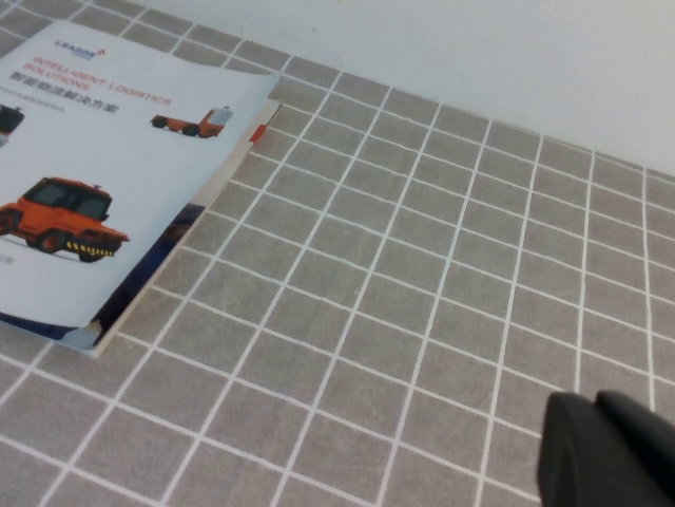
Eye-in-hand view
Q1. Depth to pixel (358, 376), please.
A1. 375 millimetres.

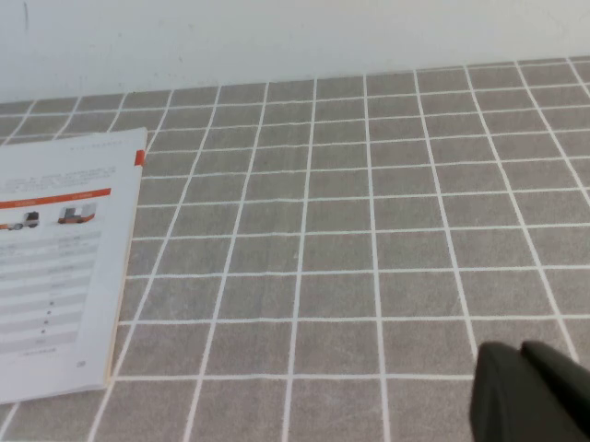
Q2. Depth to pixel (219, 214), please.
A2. 411 millimetres.

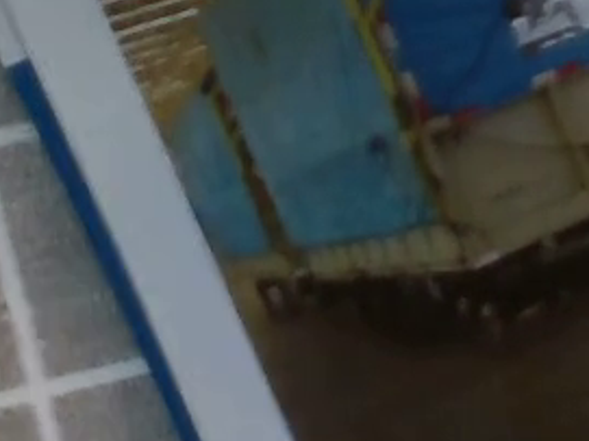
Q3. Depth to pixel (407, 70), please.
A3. 193 millimetres.

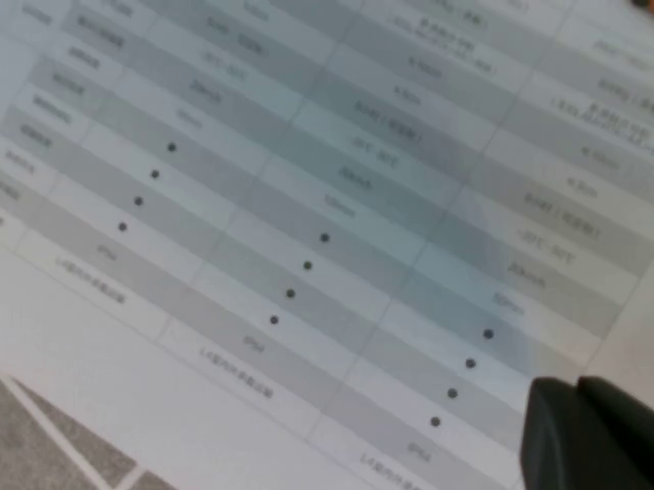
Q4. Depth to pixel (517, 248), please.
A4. 153 millimetres.

